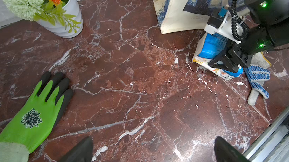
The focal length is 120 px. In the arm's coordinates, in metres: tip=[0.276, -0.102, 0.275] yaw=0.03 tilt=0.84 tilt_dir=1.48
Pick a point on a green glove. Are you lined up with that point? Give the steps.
Green glove: pixel (31, 114)
Going straight down, the gripper lands at: (142, 130)
Offset right in the image ≈ -0.281 m
Offset up in the image ≈ 0.036 m
Image right, in the arm's axes = (cos(yaw), sin(yaw)) = (cos(0.03), sin(0.03)) = (1.000, 0.030)
Image up, in the arm's axes = (-sin(yaw), cos(yaw)) = (-0.030, 1.000)
Move = offset right × image right + offset up × image up = -0.281 × (1.000, 0.030) + 0.036 × (-0.030, 1.000) = (-0.282, 0.028) m
Goal = tip + move = (0.276, -0.102) + (-0.282, 0.028) = (-0.006, -0.074) m
Length of the move = √((-0.282)² + 0.028²) = 0.283 m
Lined up (within 0.02 m)? 0.283 ≥ 0.02, so no
